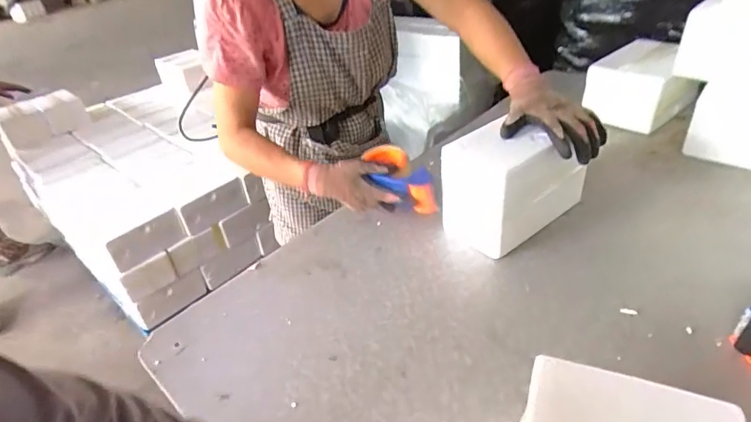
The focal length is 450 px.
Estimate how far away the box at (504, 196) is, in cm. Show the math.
Edges: (440, 179), (585, 179)
Real span ≈ 23.2 cm
Span in pixels = 585 − 440 = 145 px
Distance = focal length × real span / span in pixels = 450 × 23.2 / 145 = 72.0 cm
